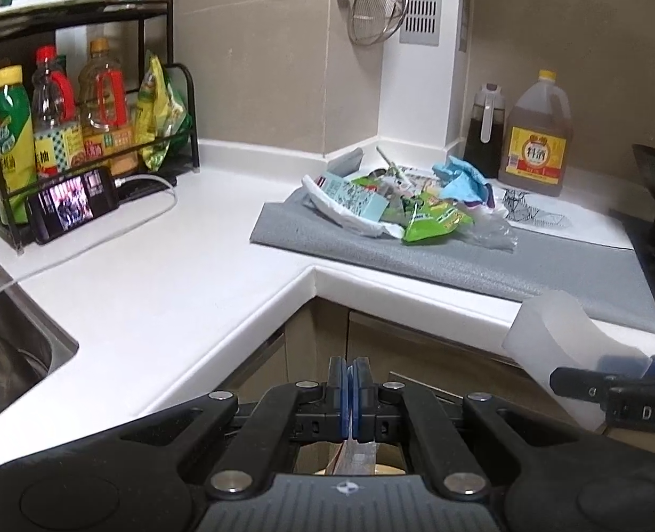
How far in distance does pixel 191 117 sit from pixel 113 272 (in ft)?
1.319

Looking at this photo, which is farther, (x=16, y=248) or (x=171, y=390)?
(x=16, y=248)

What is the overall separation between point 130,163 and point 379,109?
50.8cm

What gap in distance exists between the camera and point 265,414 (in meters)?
0.085

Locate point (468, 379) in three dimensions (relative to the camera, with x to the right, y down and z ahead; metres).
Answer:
(0.166, 0.134, 0.435)

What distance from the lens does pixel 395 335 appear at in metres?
0.463

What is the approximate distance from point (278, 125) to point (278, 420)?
0.658 metres

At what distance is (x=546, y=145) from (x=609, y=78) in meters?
0.247

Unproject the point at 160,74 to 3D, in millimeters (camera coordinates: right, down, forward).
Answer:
(-305, -343, 610)

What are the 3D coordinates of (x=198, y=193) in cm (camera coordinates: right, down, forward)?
(-22.8, -12.8, 66.9)

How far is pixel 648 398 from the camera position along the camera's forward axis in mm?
145

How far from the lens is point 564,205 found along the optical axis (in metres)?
0.607

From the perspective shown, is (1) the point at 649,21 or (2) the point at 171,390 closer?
(2) the point at 171,390

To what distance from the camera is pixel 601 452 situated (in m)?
0.057

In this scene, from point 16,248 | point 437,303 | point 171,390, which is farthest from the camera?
point 16,248

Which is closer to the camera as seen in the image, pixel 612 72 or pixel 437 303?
pixel 437 303

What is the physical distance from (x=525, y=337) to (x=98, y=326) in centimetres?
38.2

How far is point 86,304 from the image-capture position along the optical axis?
37.7 centimetres

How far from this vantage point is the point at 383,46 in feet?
2.358

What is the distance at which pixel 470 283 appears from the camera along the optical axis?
1.329 ft

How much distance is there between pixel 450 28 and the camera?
0.646 m

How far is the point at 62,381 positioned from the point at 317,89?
548 mm

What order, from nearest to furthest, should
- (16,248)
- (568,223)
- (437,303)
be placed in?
(437,303) < (16,248) < (568,223)
